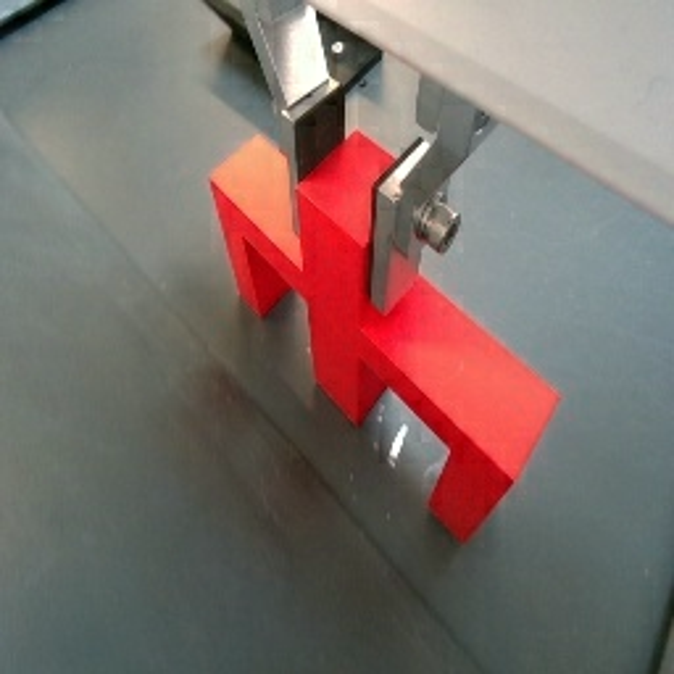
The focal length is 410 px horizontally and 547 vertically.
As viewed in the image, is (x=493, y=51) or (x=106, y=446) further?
(x=106, y=446)

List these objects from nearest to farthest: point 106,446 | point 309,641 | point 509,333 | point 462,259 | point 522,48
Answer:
1. point 522,48
2. point 309,641
3. point 106,446
4. point 509,333
5. point 462,259

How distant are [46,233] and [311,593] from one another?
0.752ft

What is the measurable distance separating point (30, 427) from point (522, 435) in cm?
23.2

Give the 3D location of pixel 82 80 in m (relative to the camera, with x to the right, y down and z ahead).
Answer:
(-0.202, -0.157, 0.333)

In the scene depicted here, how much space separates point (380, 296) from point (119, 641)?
15.5 cm

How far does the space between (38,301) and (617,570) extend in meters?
0.319

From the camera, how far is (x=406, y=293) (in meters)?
0.163

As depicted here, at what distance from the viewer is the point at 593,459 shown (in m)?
0.202

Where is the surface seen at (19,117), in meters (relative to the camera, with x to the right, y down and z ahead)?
(-0.239, -0.127, 0.315)

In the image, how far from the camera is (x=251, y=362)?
22.8 cm

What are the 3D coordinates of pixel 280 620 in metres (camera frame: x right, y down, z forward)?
(-0.021, 0.092, 0.176)

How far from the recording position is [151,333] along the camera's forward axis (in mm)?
229

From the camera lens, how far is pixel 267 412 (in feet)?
0.709

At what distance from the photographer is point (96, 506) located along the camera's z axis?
19.6cm

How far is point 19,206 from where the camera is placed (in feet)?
0.862

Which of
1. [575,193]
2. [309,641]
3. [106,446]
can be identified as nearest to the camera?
[309,641]

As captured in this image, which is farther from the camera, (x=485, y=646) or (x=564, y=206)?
(x=564, y=206)

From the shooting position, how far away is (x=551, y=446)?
0.675 feet

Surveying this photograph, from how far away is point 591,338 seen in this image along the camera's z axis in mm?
229

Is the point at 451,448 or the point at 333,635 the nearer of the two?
the point at 451,448

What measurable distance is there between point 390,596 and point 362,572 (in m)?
0.014

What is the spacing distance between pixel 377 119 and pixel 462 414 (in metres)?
0.217
